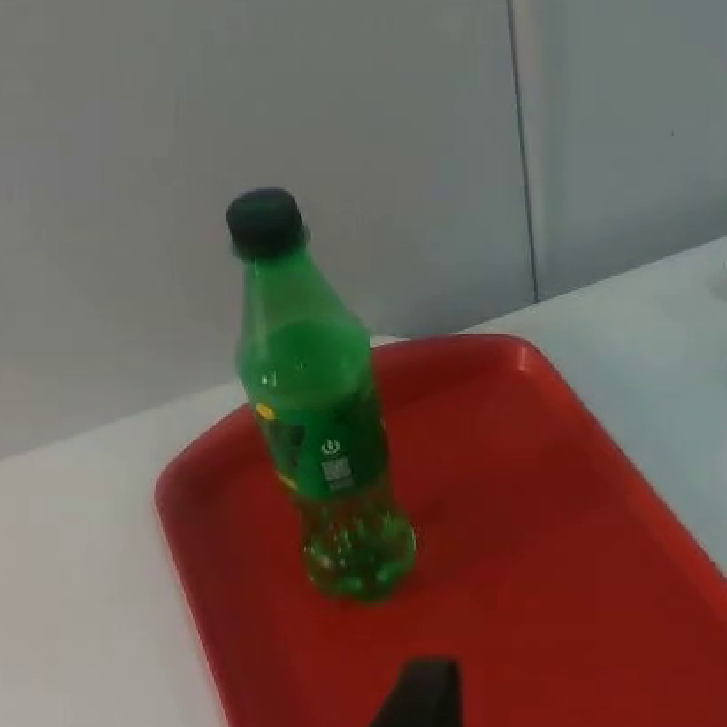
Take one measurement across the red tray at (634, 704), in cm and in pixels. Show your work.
Real size ≈ 25.7 cm
Edges: (226, 707), (700, 547)
Size in pixels = √((700 - 226)² + (707 - 547)²) = 500 px
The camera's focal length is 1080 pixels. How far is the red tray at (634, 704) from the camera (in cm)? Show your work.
Distance = focal length × real size / size in pixels = 1080 × 25.7 / 500 = 55.5 cm
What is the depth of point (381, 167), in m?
0.67
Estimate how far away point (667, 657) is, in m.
0.55
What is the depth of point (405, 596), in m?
0.58
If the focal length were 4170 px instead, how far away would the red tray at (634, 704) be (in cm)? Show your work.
Distance = focal length × real size / size in pixels = 4170 × 25.7 / 500 = 214.3 cm
